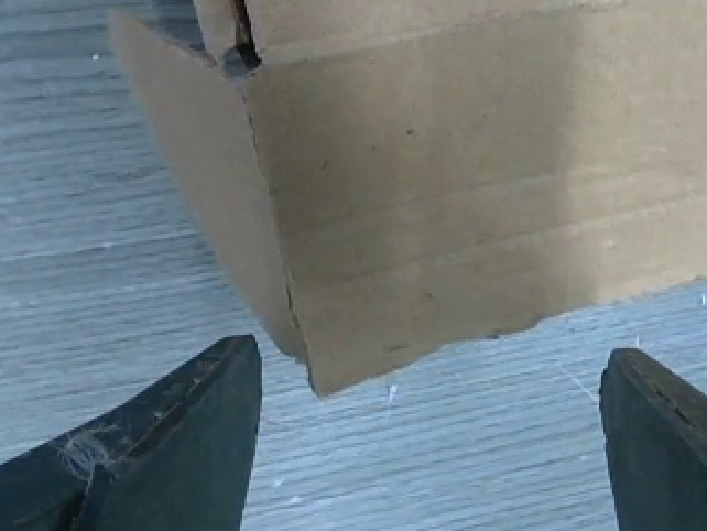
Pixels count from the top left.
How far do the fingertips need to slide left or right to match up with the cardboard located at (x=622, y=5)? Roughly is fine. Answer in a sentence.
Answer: In the left-right direction, the cardboard located at (x=622, y=5) is displaced from the claw by 0.03 m to the right.
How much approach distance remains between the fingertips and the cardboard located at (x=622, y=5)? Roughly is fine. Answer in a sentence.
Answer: Ignoring sideways offset, the cardboard located at (x=622, y=5) is ahead of the fingertips along the gripper's pointing direction by 0.03 m.
